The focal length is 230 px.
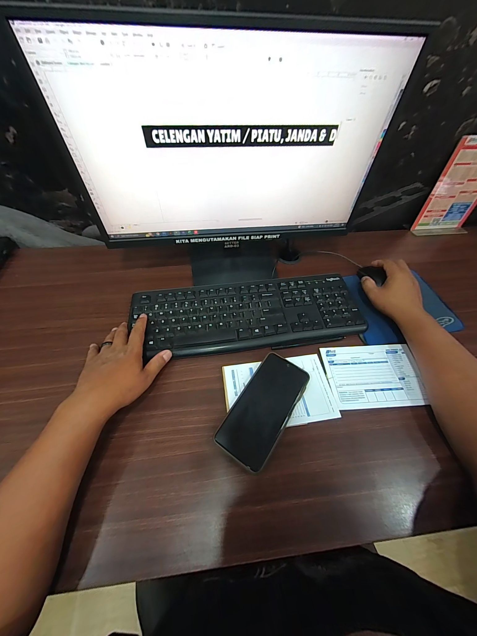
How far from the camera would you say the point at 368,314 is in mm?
478

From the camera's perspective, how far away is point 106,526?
0.28m

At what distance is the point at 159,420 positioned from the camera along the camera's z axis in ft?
1.15

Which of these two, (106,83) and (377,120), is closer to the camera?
(106,83)

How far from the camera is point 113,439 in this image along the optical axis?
33.5 cm

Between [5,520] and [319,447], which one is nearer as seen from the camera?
[5,520]

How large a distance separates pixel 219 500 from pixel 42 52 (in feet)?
1.85

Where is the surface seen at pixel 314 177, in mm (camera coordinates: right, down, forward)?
(135, -251, 417)

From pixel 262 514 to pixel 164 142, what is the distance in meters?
0.52

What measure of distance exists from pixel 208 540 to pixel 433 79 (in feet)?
2.64

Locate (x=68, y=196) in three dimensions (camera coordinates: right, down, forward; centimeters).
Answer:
(-36.7, -26.2, 50.5)

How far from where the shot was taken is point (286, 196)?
0.44m

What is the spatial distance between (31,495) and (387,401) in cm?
46.7

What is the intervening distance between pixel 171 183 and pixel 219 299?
0.21 metres

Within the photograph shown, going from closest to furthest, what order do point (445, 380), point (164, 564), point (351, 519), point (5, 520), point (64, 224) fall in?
1. point (5, 520)
2. point (164, 564)
3. point (351, 519)
4. point (445, 380)
5. point (64, 224)

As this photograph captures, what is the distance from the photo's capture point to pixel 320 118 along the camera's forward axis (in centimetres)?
34.5

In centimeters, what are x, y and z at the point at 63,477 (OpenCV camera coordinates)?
(-19.1, 17.4, 25.5)

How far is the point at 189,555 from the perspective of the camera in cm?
26.5

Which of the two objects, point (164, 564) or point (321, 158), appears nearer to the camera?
point (164, 564)

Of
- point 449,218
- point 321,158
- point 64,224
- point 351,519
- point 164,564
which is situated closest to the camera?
point 164,564

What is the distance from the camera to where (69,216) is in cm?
54.3

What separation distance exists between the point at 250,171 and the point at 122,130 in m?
0.20

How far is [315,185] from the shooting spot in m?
0.43
